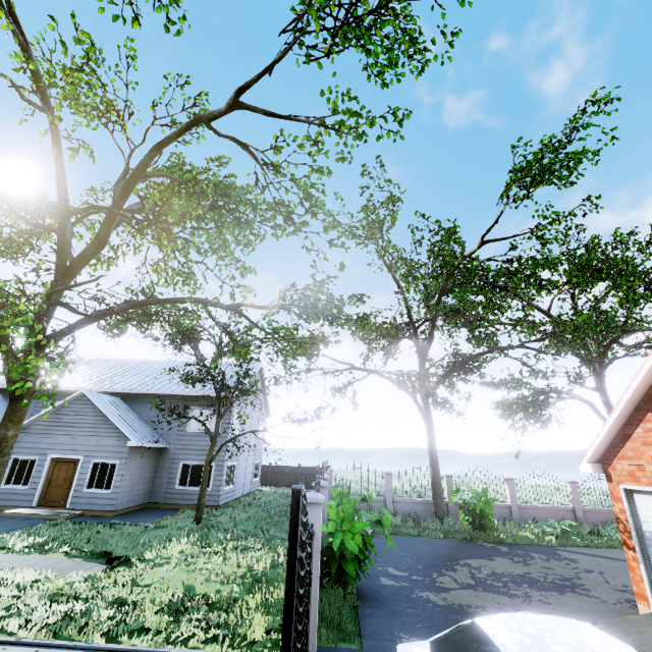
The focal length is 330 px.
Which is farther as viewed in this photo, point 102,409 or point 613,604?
point 102,409

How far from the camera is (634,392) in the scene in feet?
24.9

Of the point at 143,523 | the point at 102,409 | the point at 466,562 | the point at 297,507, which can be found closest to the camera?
the point at 297,507

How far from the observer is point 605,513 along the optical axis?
17.2 m

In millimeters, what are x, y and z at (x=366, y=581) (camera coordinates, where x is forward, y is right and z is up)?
(9234, 1140, -7229)

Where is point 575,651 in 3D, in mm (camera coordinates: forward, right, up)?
(3443, 2631, -3438)

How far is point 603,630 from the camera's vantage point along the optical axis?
23.1 feet

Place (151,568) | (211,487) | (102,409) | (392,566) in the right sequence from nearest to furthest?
(151,568) < (392,566) < (102,409) < (211,487)

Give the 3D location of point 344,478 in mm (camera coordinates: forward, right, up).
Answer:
(43438, 2511, -20293)

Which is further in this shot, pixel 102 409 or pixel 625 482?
pixel 102 409

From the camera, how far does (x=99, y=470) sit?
15.6 metres

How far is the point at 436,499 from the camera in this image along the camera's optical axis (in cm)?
1680

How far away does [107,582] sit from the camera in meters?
7.74

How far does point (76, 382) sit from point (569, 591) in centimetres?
2526

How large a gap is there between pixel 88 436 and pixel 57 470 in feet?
6.27

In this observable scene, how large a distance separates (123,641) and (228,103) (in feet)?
37.0

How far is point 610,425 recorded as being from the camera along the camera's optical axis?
8.16 m

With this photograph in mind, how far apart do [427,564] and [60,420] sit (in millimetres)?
17956

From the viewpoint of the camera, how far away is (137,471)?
16.5 metres

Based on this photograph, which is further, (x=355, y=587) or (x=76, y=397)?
(x=76, y=397)

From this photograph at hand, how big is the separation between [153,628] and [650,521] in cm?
1100

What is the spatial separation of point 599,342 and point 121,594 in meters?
26.6

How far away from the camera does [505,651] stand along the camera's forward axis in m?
3.55
